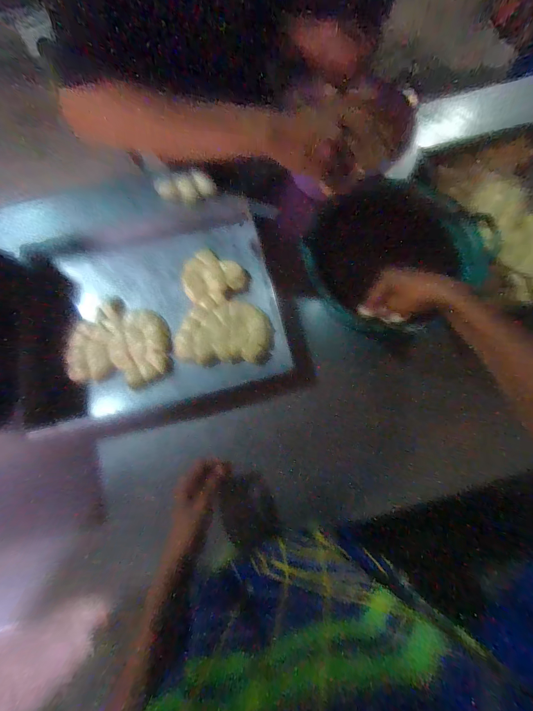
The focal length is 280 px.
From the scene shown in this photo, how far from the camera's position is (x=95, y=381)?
0.600m

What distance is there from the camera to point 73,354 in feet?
1.973

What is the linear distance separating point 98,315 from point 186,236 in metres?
0.268

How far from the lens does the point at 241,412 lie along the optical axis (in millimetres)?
570

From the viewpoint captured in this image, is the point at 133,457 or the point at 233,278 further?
the point at 233,278

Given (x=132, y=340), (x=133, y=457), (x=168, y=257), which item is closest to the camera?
(x=133, y=457)

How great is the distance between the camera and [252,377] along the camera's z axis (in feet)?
1.911

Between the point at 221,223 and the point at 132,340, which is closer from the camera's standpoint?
the point at 132,340

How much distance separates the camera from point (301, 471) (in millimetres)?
515

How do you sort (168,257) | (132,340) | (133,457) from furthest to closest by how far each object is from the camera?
(168,257) > (132,340) > (133,457)

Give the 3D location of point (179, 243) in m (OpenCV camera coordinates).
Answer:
(-0.208, -0.267, 0.673)

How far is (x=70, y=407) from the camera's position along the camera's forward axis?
65.3 cm

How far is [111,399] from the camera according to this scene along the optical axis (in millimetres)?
576

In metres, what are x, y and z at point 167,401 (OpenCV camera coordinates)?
(-0.198, 0.091, 0.565)

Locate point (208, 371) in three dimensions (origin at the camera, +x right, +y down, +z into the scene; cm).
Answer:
(-11.8, 3.3, 58.3)

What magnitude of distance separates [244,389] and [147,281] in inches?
12.85

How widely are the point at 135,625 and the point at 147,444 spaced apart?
255mm

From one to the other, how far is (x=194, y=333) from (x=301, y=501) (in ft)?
1.253

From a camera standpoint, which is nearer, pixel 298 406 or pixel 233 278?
pixel 298 406

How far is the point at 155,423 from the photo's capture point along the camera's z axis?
0.552 m

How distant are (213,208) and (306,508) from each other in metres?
0.666

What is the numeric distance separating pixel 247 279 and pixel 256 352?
168 mm

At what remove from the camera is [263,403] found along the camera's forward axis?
0.571 meters
